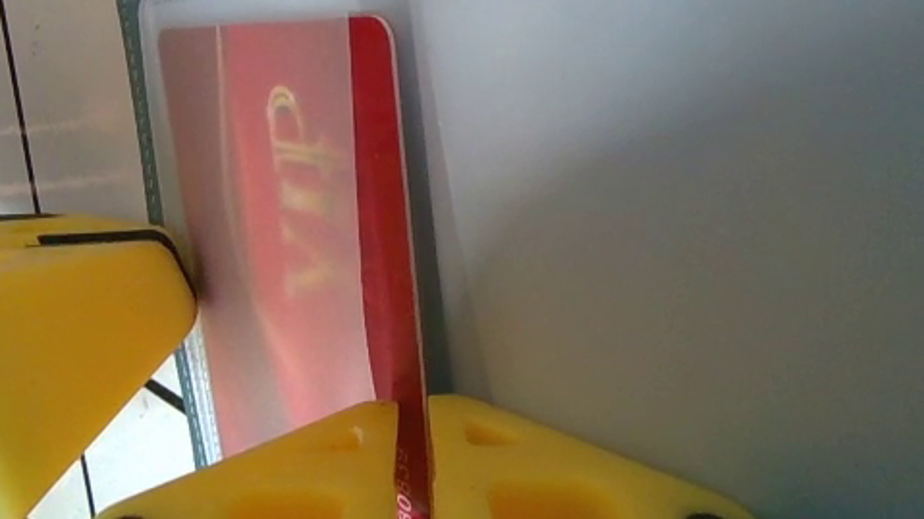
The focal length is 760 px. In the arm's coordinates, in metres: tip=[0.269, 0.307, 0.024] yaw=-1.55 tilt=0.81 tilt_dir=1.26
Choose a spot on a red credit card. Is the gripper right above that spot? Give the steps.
Red credit card: at (377, 186)
Spot straight below the gripper: (480, 398)
Offset right in the picture ≈ -0.003 m
Offset up in the picture ≈ 0.031 m
Picture right, in the arm's axes = (cos(yaw), sin(yaw)) = (cos(-1.55), sin(-1.55)) = (0.021, -1.000)
Picture up, in the arm's axes = (-sin(yaw), cos(yaw)) = (1.000, 0.021)
Move = offset right × picture right + offset up × picture up = -0.003 × (0.021, -1.000) + 0.031 × (1.000, 0.021) = (0.031, 0.004) m
Goal = tip + move = (0.269, 0.307) + (0.031, 0.004) = (0.300, 0.311) m
Distance to move = √(0.031² + 0.004²) = 0.031 m
Lined up (within 0.02 m)? 0.031 ≥ 0.02, so no
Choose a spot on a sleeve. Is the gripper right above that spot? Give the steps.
Sleeve: at (710, 224)
Spot straight below the gripper: (480, 398)
Offset right in the picture ≈ 0.032 m
Offset up in the picture ≈ 0.032 m
Picture right, in the arm's axes = (cos(yaw), sin(yaw)) = (cos(-1.55), sin(-1.55)) = (0.021, -1.000)
Picture up, in the arm's axes = (-sin(yaw), cos(yaw)) = (1.000, 0.021)
Move = offset right × picture right + offset up × picture up = 0.032 × (0.021, -1.000) + 0.032 × (1.000, 0.021) = (0.033, -0.031) m
Goal = tip + move = (0.269, 0.307) + (0.033, -0.031) = (0.302, 0.276) m
Distance to move = √(0.033² + (-0.031)²) = 0.045 m
Lined up (within 0.02 m)? 0.045 ≥ 0.02, so no
